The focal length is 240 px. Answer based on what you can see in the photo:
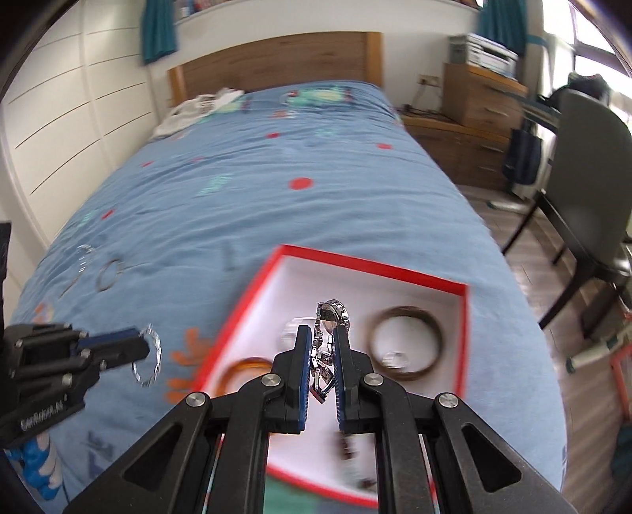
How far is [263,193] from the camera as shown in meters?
0.423

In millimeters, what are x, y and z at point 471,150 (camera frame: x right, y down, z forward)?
(954, -760, 1208)

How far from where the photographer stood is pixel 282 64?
3.836ft

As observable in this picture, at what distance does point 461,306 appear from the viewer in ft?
0.680

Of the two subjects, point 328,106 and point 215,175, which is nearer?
point 215,175

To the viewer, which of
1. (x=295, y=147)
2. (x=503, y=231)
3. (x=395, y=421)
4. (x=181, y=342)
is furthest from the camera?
(x=503, y=231)

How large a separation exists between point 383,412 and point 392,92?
185.1 centimetres

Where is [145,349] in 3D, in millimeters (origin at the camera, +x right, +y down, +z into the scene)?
(-116, 52, 123)

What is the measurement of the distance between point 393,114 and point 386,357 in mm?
1219

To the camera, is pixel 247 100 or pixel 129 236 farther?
pixel 247 100

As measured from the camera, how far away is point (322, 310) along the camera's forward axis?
14.3 centimetres

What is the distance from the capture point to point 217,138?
75.2cm

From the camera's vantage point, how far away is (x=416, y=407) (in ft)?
0.217

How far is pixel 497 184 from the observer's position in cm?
132.6

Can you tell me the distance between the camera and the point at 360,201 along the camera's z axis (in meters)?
0.373

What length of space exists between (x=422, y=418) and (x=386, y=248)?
0.824 feet

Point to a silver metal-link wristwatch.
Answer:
(330,324)

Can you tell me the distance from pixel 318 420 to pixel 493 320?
0.686 feet
